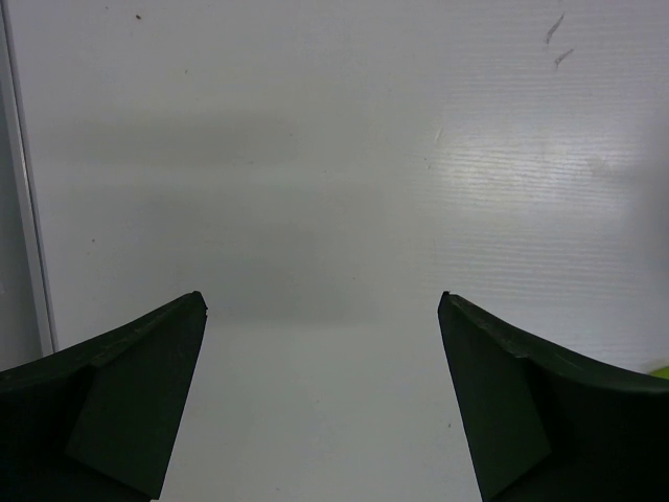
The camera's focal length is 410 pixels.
The surface at column 473, row 195 from the surface at column 83, row 264, distance in inches?
=> 11.2 inches
The surface at column 287, row 440 from the surface at column 119, row 199, distance in inches?
=> 8.7 inches
The surface at column 408, row 133 from the surface at column 339, row 241, distance in inches?
=> 3.3 inches
camera to the surface at column 287, row 440 distance pls
(in inches)
=> 12.5 inches
